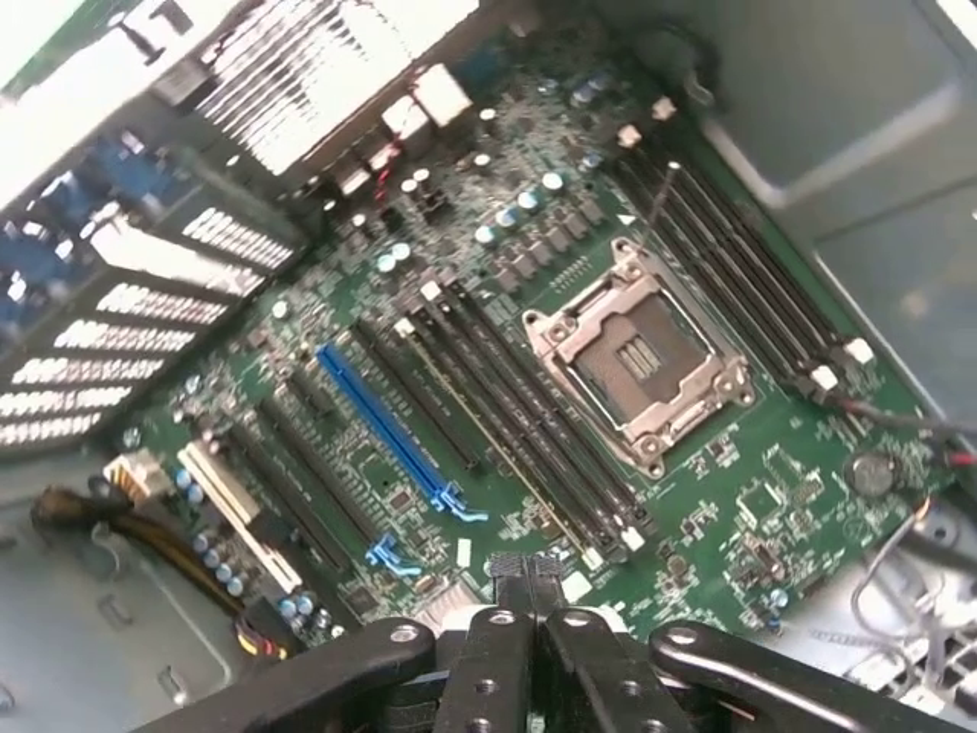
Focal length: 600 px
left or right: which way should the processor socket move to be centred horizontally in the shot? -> Left.
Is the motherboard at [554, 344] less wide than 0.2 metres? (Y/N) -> N.
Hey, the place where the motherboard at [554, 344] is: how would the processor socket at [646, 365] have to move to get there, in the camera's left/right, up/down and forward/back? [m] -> Left by 0.045 metres, then up by 0.010 metres, then back by 0.001 metres.
